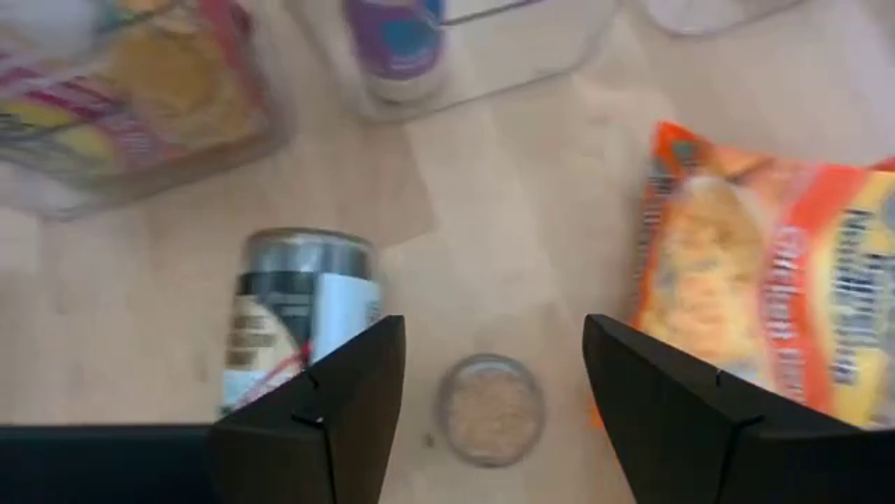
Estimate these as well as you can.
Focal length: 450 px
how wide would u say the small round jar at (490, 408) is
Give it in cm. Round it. About 5 cm.
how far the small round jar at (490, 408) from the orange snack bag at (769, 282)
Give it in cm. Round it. They're about 12 cm apart.
